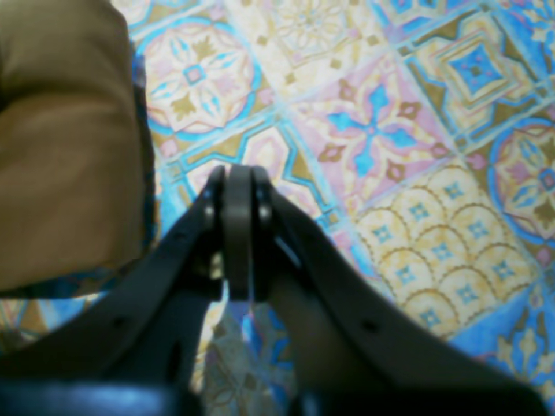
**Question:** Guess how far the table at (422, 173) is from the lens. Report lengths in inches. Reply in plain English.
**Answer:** The camera is separated from the table at (422, 173) by 8.7 inches.

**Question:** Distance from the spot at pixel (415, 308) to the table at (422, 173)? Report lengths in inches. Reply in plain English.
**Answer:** From the table at (422, 173) to the spot at pixel (415, 308) it is 3.4 inches.

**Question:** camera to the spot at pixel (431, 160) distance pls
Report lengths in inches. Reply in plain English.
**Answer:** Relative to the camera, the spot at pixel (431, 160) sits at a depth of 8.8 inches.

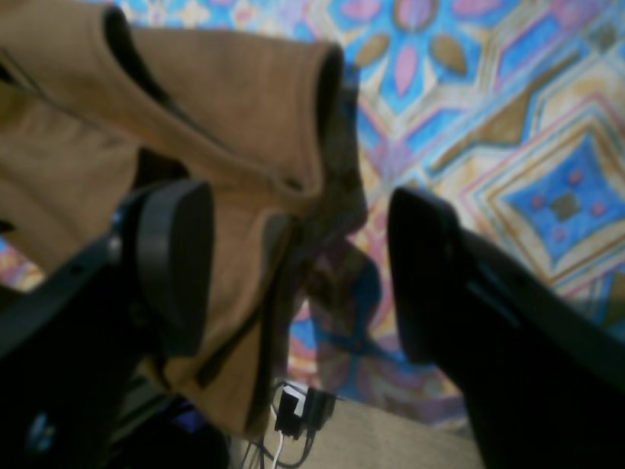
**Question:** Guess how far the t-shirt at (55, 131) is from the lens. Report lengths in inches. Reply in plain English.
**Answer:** The camera is separated from the t-shirt at (55, 131) by 7.0 inches.

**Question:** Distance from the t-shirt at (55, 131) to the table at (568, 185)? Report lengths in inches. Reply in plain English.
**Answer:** From the table at (568, 185) to the t-shirt at (55, 131) it is 8.0 inches.

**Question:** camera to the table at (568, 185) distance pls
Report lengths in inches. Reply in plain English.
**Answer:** Relative to the camera, the table at (568, 185) sits at a depth of 5.7 inches.

